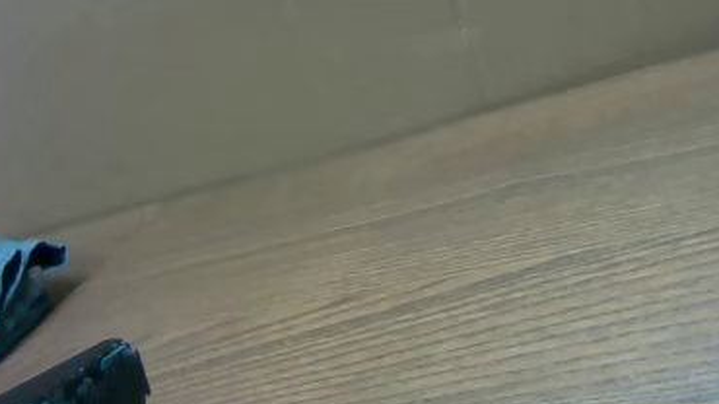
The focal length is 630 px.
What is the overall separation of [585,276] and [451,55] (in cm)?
30.2

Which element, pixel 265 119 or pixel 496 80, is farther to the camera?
pixel 265 119

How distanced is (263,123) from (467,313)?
0.384 metres

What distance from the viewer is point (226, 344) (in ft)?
1.594

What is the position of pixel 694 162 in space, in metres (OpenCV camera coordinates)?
(0.236, -0.027, 0.417)

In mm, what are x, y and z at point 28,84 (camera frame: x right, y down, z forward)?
(-367, -133, 743)

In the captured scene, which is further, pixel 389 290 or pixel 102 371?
pixel 389 290

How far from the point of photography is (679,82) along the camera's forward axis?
20.26 inches

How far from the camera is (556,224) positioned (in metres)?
0.429

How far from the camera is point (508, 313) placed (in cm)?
37.9

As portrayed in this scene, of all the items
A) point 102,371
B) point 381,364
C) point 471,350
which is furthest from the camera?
point 381,364

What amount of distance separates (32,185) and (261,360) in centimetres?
54.1

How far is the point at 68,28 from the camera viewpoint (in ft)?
2.239

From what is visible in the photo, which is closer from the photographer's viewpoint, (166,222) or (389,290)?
(389,290)

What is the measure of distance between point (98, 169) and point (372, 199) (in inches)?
15.59

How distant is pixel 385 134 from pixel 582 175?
25.8 cm

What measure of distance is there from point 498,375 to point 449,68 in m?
0.353

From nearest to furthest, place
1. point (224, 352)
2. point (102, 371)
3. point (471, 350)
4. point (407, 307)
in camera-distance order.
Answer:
point (102, 371) → point (471, 350) → point (407, 307) → point (224, 352)

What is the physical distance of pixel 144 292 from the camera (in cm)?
61.9

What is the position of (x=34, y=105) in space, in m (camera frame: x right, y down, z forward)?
(-0.369, -0.112, 0.762)

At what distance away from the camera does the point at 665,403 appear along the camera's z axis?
0.282 metres

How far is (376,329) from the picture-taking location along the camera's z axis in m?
0.423

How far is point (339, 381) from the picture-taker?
0.396m
